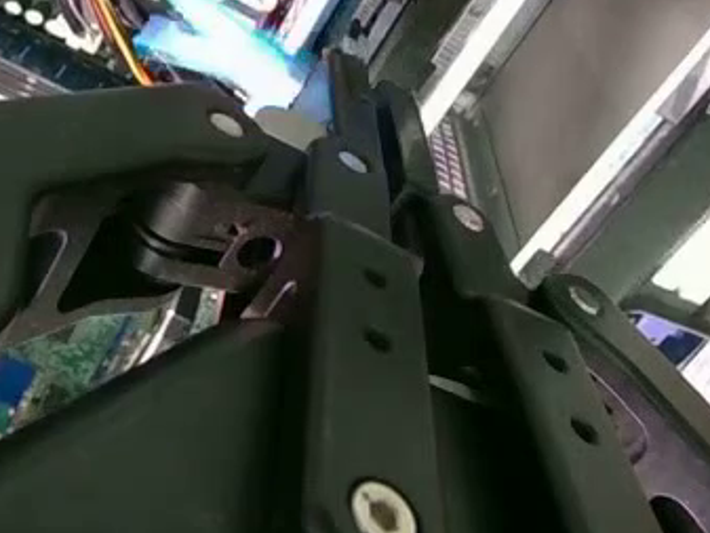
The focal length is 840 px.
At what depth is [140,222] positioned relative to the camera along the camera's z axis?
0.109m

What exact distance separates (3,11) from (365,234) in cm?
28.5

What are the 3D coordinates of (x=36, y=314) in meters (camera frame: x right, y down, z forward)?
(-0.037, 0.006, 0.096)

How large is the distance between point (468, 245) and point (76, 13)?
21.8cm

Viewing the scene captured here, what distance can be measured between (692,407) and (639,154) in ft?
0.322

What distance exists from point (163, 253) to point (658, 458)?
0.070 m

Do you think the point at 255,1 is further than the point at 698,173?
Yes

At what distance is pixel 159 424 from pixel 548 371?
0.046m

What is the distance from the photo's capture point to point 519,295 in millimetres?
121

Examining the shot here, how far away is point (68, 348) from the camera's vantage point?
0.445 meters

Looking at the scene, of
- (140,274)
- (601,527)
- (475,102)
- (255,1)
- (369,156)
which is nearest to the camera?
(601,527)

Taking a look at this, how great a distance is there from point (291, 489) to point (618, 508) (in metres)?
0.033

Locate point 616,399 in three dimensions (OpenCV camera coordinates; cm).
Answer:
(3.5, 1.8, 11.8)

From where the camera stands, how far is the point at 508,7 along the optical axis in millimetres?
192

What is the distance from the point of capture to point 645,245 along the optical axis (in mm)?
209

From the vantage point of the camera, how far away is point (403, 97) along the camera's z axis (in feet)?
0.519

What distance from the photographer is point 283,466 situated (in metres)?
0.074

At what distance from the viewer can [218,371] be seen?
0.272ft

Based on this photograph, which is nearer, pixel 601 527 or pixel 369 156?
pixel 601 527

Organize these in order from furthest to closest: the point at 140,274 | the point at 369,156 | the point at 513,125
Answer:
the point at 513,125, the point at 369,156, the point at 140,274

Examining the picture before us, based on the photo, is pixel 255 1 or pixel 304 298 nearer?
pixel 304 298

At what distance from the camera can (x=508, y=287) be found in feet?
0.396

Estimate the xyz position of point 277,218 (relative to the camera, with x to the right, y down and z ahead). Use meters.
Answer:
(-0.011, -0.007, 0.119)
